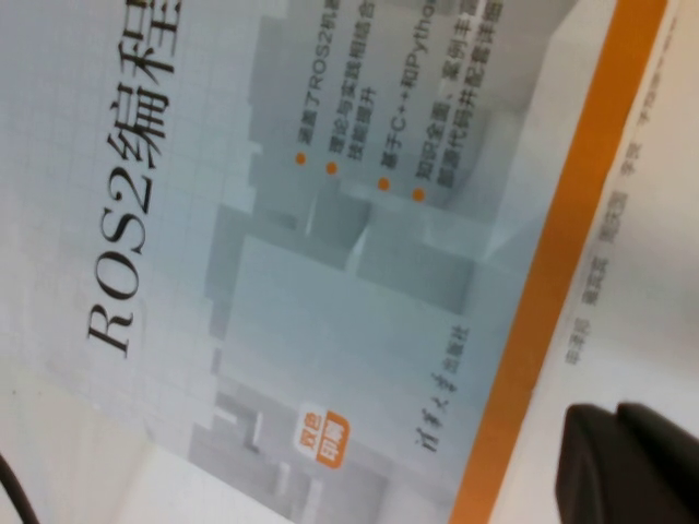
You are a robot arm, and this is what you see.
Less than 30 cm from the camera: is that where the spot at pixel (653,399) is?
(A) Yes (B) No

A

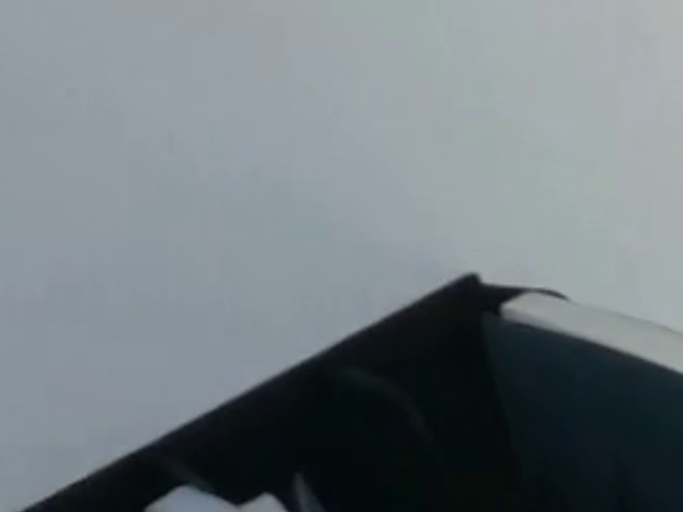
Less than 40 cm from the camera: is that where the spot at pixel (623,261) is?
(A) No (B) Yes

A

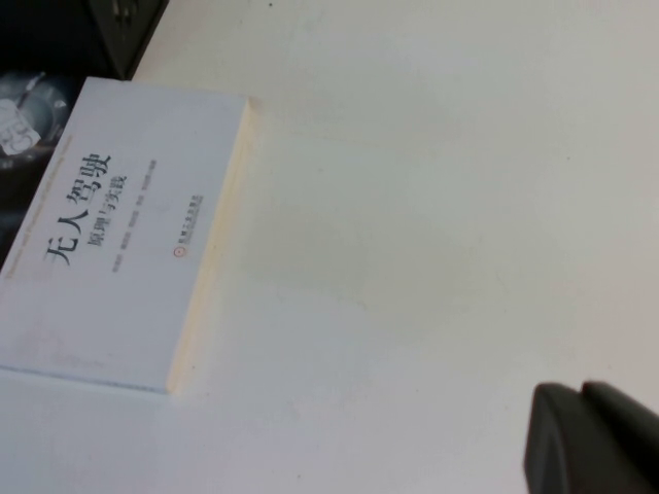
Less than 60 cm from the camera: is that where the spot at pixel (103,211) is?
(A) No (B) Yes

B

